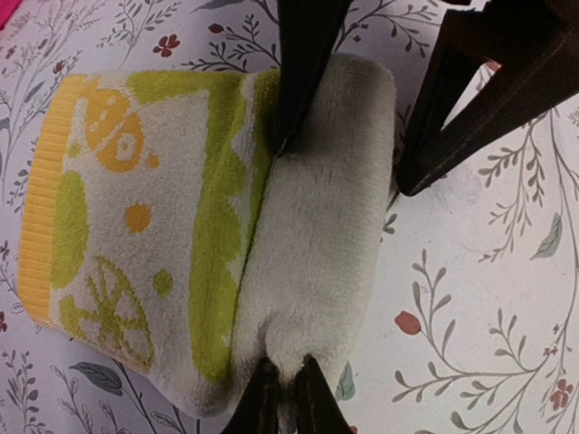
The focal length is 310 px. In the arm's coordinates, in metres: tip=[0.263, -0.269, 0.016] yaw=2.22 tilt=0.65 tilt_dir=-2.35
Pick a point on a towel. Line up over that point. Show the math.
Towel: pixel (192, 255)
Spot straight below the gripper: (288, 368)
Gap right in the picture: about -0.035 m
Gap up in the picture: about 0.038 m
Picture right, in the arm's axes = (cos(yaw), sin(yaw)) = (cos(2.22), sin(2.22)) = (-0.605, 0.797)
Picture up, in the arm's axes = (-sin(yaw), cos(yaw)) = (-0.797, -0.605)
Move = gap right * picture right + gap up * picture up = -0.035 * (-0.605, 0.797) + 0.038 * (-0.797, -0.605) = (-0.009, -0.051) m
Goal = tip + move = (0.263, -0.269) + (-0.009, -0.051) = (0.254, -0.320) m
Distance to move = sqrt((-0.009)^2 + (-0.051)^2) = 0.052 m
Lined up before the move (within 0.02 m)? 0.052 >= 0.02, so no
